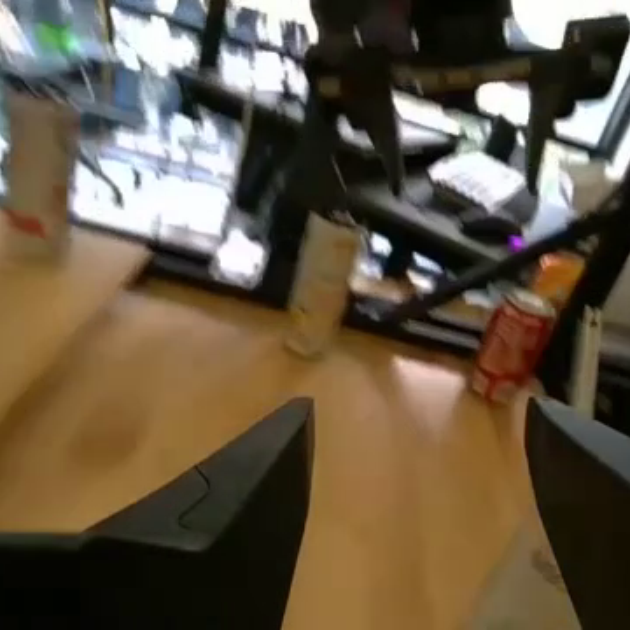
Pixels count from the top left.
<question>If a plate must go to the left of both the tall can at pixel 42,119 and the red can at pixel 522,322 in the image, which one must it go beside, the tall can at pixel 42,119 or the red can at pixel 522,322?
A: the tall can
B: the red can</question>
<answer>A</answer>
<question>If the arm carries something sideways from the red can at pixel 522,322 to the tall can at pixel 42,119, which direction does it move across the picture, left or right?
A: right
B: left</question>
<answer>B</answer>
